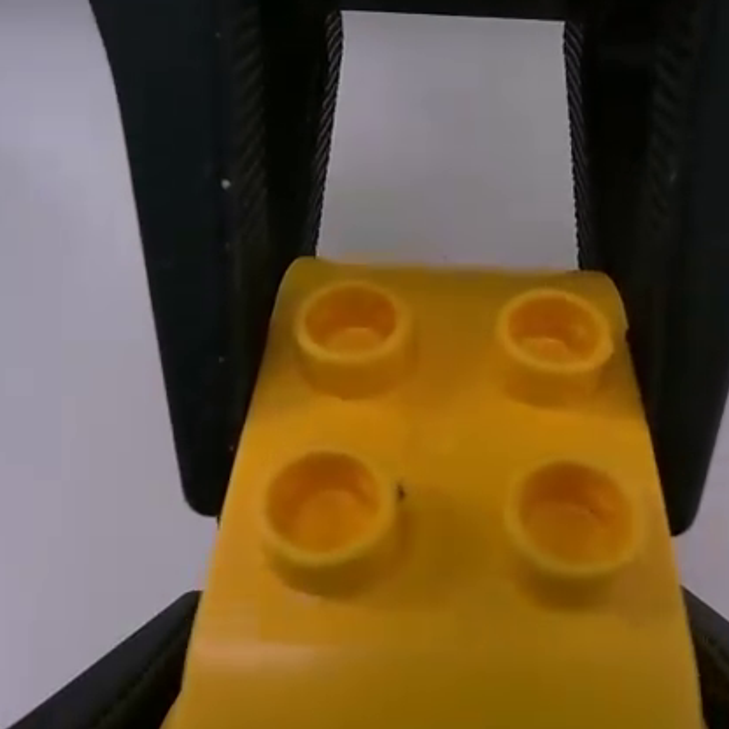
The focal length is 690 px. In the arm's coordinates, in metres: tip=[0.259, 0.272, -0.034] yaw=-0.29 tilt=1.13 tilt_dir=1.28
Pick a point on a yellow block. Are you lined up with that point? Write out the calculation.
Yellow block: at (444, 600)
Going straight down, the gripper lands at: (432, 628)
Gap right in the image ≈ 0.001 m
Gap up in the image ≈ -0.010 m (measured in the arm's xy plane; from this camera angle, the point appears above the landing spot)
Image right, in the arm's axes = (cos(yaw), sin(yaw)) = (cos(-0.29), sin(-0.29)) = (0.958, -0.286)
Image up, in the arm's axes = (-sin(yaw), cos(yaw)) = (0.286, 0.958)
Move = gap right × image right + gap up × image up = 0.001 × (0.958, -0.286) + (-0.010) × (0.286, 0.958) = (-0.002, -0.010) m
Target = tip + move = (0.259, 0.272) + (-0.002, -0.010) = (0.257, 0.262) m
Distance to move = √((-0.002)² + (-0.010)²) = 0.010 m
Lined up (within 0.02 m)? 0.010 < 0.02, so yes
